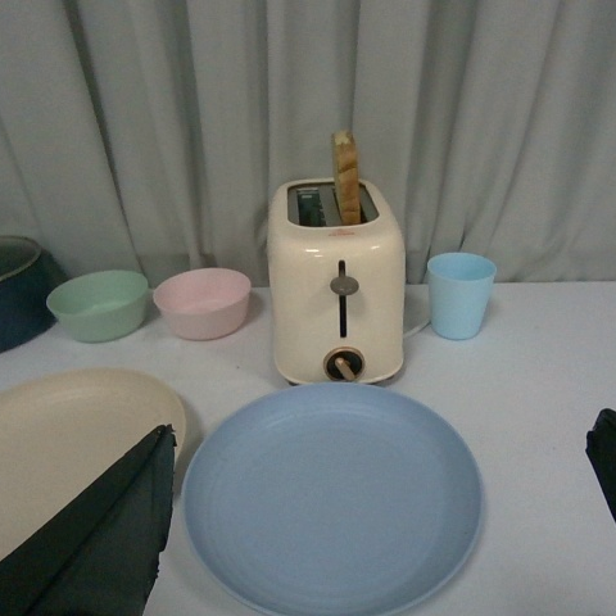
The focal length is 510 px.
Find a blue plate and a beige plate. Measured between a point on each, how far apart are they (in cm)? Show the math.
Blue plate: pixel (333, 501), depth ≈ 40.4 cm
Beige plate: pixel (31, 470), depth ≈ 43.4 cm
Difference in the image plane ≈ 25.8 cm
Depth difference = 43.4 − 40.4 = 3.0 cm
Distance = √(difference in the image plane² + depth difference²) = √(25.8² + 3.0²) = 26.0 cm
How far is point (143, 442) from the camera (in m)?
0.092
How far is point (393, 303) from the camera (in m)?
0.482
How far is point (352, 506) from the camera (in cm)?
40.0
